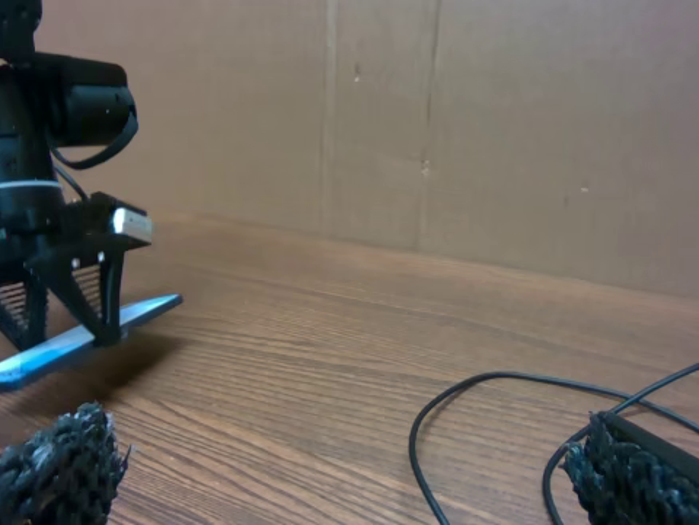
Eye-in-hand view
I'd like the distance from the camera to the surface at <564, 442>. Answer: 343mm
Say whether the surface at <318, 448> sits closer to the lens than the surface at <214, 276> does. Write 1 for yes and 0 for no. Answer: 1
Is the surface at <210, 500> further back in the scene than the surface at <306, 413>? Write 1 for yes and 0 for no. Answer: 0
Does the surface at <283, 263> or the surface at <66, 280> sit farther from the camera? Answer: The surface at <283, 263>
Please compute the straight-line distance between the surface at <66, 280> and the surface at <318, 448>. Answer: 211mm
